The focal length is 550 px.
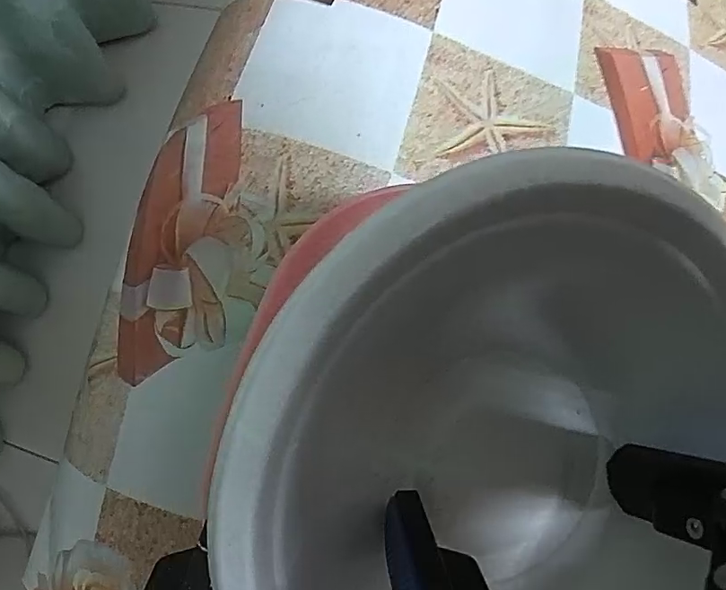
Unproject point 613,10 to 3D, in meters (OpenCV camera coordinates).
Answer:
(0.121, -0.140, 0.221)

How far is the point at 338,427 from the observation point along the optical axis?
0.105m

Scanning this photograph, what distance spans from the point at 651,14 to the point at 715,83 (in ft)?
0.152

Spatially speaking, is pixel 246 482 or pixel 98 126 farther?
pixel 98 126

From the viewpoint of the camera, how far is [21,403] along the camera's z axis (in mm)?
683

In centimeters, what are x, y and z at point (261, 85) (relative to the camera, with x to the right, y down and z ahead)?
(-3.5, -7.6, 18.8)

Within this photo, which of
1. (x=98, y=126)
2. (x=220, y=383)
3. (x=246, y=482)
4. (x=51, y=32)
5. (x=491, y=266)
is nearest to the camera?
(x=246, y=482)

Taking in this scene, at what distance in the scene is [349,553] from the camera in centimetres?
11.0

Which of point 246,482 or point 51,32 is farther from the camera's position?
point 51,32

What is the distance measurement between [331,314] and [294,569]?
50 mm

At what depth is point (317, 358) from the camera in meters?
0.088

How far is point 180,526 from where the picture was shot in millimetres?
163

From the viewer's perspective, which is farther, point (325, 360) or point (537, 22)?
point (537, 22)

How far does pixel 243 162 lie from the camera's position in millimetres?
183

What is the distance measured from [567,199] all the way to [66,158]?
78.9cm

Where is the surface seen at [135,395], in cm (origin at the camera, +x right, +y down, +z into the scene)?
(-7.6, 3.2, 17.1)

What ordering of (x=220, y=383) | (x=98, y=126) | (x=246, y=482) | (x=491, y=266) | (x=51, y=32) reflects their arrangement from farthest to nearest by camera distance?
(x=98, y=126), (x=51, y=32), (x=220, y=383), (x=491, y=266), (x=246, y=482)

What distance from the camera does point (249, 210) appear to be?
0.181 metres

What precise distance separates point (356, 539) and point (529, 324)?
64 mm

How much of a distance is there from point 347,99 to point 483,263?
0.350 feet

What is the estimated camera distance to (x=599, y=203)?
103mm

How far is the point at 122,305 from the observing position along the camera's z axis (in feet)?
0.596
